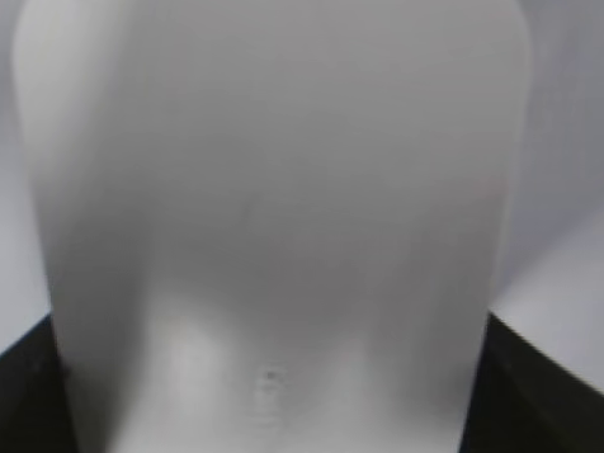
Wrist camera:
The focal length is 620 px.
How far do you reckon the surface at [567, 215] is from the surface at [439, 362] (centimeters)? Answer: 4.3
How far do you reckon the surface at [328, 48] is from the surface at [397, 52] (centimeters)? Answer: 0.9
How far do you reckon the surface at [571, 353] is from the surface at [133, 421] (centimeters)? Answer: 9.7
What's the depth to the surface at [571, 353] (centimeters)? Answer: 14.4
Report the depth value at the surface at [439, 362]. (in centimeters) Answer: 10.3
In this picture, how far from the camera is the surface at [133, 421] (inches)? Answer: 4.0
